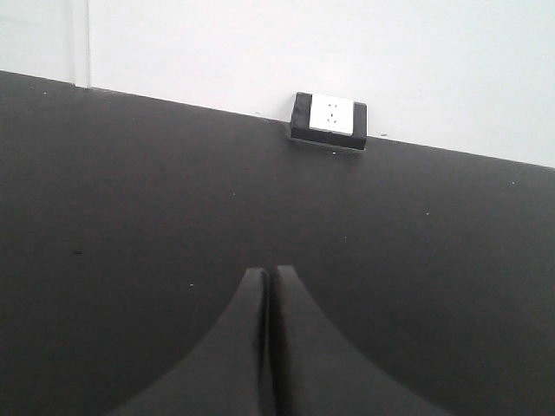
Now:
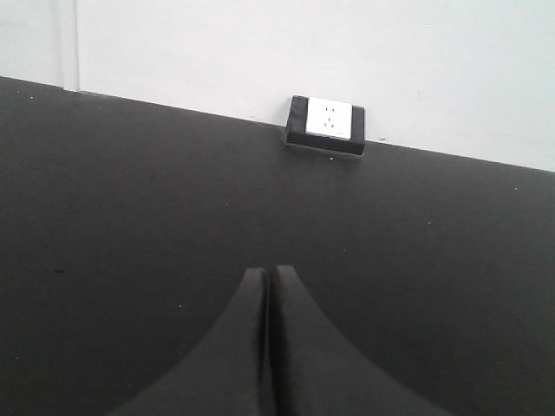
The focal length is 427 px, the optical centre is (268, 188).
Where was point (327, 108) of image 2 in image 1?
[330, 104]
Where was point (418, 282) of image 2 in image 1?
[415, 268]
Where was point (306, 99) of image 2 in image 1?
[309, 95]
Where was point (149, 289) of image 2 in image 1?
[161, 269]
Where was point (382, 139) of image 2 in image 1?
[384, 135]
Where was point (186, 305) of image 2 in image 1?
[195, 284]
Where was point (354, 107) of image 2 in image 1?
[356, 104]
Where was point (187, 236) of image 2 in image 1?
[196, 222]
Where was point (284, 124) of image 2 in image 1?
[288, 120]
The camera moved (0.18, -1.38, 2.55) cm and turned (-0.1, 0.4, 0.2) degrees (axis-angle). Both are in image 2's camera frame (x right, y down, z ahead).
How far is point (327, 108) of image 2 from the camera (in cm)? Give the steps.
In image 1: (330, 104)
Lens distortion: small
Without the rotation = (330, 104) rotated by (0.1, -0.4, -0.2) degrees = (327, 103)
Shift in y = 103 - 108 = -5 px, too small to triangulate
Estimated depth ~ 81.7 cm
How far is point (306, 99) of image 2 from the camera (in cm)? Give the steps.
In image 1: (309, 95)
Lens distortion: small
Without the rotation = (309, 95) rotated by (0.1, -0.4, -0.2) degrees = (306, 94)
Shift in y = 94 - 99 = -5 px, too small to triangulate
Estimated depth ~ 82.5 cm
